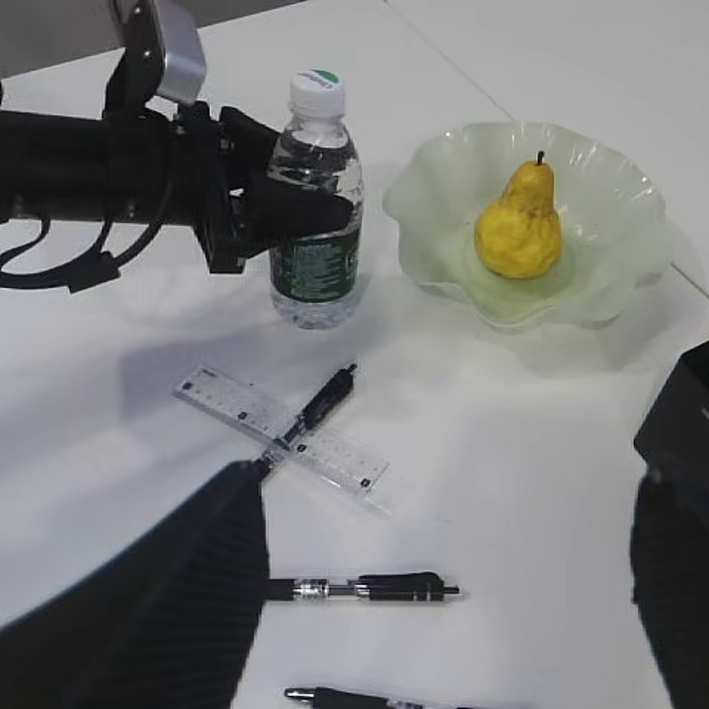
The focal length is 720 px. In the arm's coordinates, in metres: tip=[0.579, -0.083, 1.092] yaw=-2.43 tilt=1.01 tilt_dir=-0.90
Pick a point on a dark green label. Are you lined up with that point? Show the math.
Dark green label: pixel (310, 269)
Where the gripper would land, going straight down: (401, 706)
Gap right in the picture ≈ -0.068 m
Gap up in the picture ≈ 0.258 m
Picture right, in the arm's axes = (cos(yaw), sin(yaw)) = (cos(-2.43), sin(-2.43)) = (-0.757, -0.653)
Picture up, in the arm's axes = (-sin(yaw), cos(yaw)) = (0.653, -0.757)
Move = gap right * picture right + gap up * picture up = -0.068 * (-0.757, -0.653) + 0.258 * (0.653, -0.757) = (0.220, -0.151) m
New position = tip + move = (0.579, -0.083) + (0.220, -0.151) = (0.799, -0.234) m
Length of the move = sqrt(0.220^2 + (-0.151)^2) = 0.267 m
Lined up (within 0.02 m)? 0.267 >= 0.02, so no
